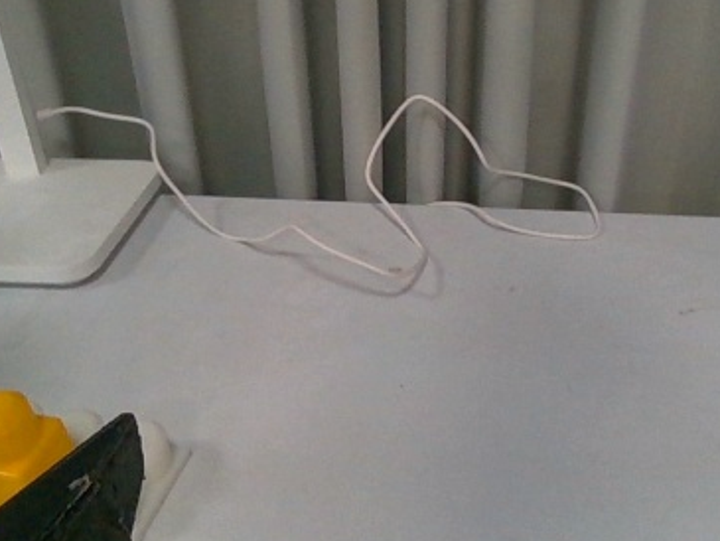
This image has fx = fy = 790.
How far from the camera would you say the point at [308, 137] is? Tell me briefly.
Along the camera's viewing axis, the point at [308, 137] is 616 mm out.
Depth estimate for the point at [265, 168], please. Tell me briefly.
The range from the camera to the point at [265, 168] is 652 mm.
Are the camera and the point at [338, 239] separated by more than 900 mm?
No.
